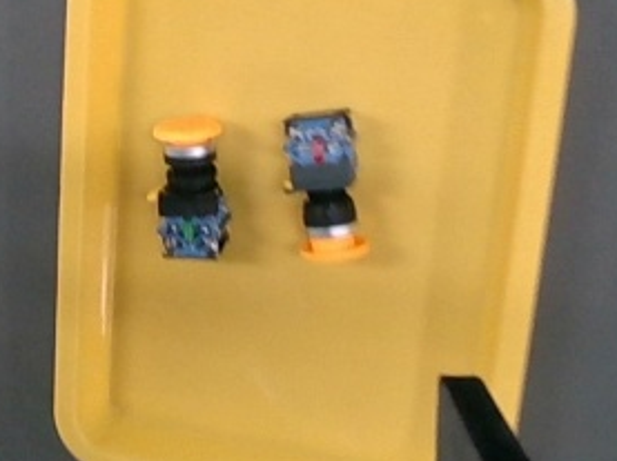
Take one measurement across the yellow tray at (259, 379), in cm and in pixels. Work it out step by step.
Real size: about 26.4 cm
Edges: (60, 195), (540, 254)
Size in pixels = sqrt((540 - 60)^2 + (254 - 195)^2) = 484 px
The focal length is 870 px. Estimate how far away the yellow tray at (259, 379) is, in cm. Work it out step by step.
Distance from the camera = focal length * real size / size in pixels = 870 * 26.4 / 484 = 47.5 cm
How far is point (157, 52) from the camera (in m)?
0.501
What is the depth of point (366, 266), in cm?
48.9
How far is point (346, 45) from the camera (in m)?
0.474
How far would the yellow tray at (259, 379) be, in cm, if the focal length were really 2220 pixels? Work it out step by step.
Distance from the camera = focal length * real size / size in pixels = 2220 * 26.4 / 484 = 121.1 cm
